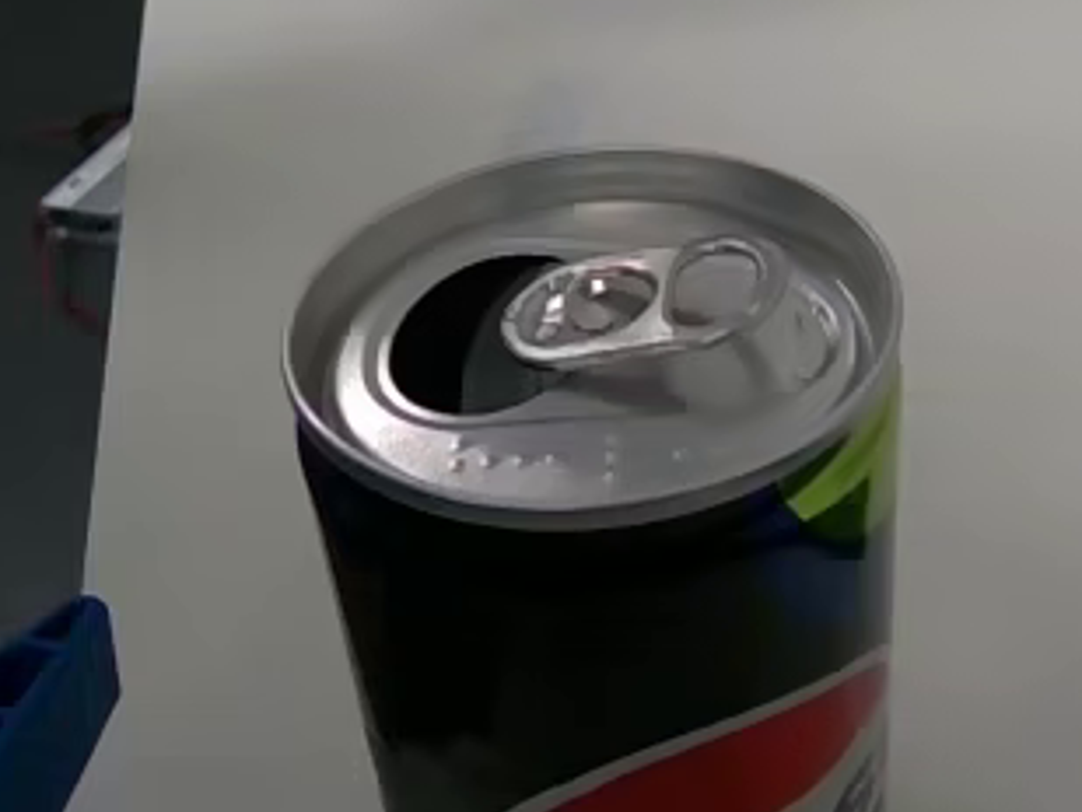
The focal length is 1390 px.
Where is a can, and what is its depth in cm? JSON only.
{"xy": [611, 530], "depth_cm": 9.6}
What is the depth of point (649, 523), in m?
0.097
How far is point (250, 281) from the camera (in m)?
0.313
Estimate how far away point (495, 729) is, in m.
0.109
